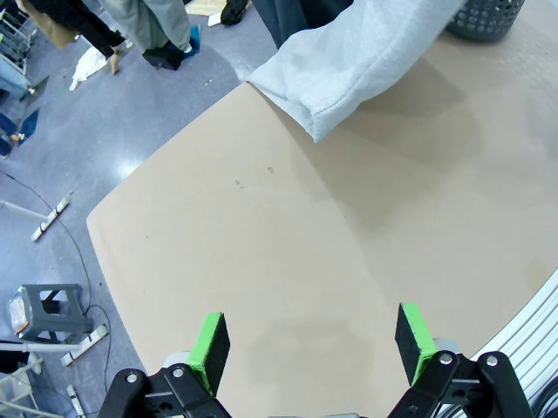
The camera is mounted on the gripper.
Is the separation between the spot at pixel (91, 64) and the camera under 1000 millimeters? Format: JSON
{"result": false}
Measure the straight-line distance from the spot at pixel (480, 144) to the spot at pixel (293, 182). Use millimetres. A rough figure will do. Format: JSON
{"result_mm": 298}
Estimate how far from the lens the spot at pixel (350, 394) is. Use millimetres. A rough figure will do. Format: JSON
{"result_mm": 365}
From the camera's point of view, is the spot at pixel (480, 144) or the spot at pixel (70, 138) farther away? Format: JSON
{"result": "spot at pixel (70, 138)"}
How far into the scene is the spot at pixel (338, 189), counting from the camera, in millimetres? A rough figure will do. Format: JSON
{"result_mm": 444}
